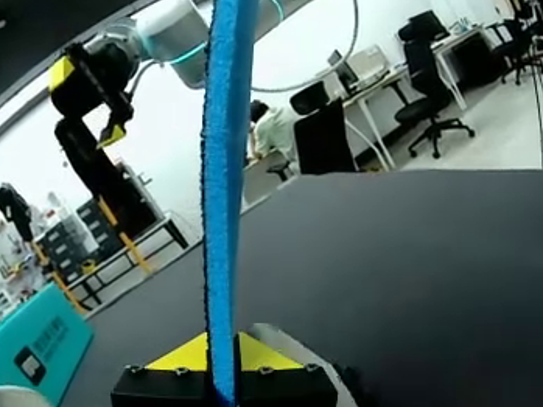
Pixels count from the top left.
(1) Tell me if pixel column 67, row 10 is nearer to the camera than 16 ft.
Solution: yes
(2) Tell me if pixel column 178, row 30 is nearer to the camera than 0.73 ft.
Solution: no
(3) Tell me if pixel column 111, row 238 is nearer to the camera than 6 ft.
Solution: no
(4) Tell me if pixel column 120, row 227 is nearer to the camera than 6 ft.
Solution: no
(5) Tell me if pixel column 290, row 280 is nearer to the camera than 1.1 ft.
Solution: no
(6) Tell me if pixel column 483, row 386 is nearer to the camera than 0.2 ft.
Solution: no
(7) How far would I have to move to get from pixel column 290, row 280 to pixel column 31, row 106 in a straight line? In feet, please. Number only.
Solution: 11.4
